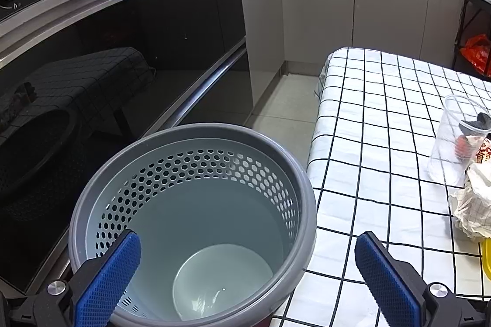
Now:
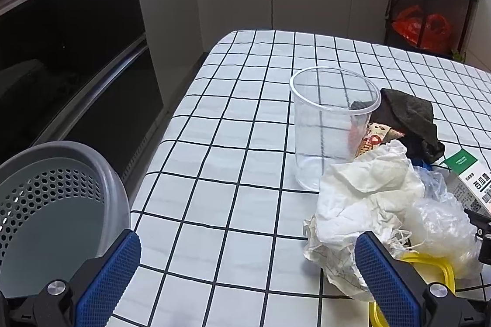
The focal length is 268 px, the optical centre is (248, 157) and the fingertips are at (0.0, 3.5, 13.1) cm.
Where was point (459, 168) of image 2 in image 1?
out of view
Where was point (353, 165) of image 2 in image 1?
[483, 165]
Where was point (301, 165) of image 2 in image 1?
[428, 164]
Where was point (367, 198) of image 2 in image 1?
out of view
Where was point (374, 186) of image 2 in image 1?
out of view
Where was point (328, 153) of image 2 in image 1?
[444, 158]
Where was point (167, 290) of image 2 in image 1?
[354, 248]
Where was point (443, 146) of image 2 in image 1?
out of view
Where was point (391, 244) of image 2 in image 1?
out of view
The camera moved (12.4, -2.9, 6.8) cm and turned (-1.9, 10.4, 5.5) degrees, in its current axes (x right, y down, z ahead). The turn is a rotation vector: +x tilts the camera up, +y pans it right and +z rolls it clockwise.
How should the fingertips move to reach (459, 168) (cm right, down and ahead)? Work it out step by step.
In image 1: out of view, so can't triangulate
Depth by eye ≈ 21.0 cm
Right of the camera ≈ 21.5 cm
Down from the camera ≈ 1.1 cm
From the fingertips = (right, down, depth) − fingertips = (21.5, 1.1, 21.0) − (0.0, 3.5, 13.1) = (21.5, -2.4, 7.9) cm
Between the fingers? no
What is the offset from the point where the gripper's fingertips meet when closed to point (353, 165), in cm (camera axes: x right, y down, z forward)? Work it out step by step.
In image 1: (483, 165)
Lens distortion: too large to triangulate
Depth by eye ≈ 18.2 cm
Right of the camera ≈ 7.5 cm
Down from the camera ≈ 0.6 cm
From the fingertips = (right, down, depth) − fingertips = (7.5, 0.6, 18.2) − (0.0, 3.5, 13.1) = (7.5, -2.9, 5.1) cm
Between the fingers? no
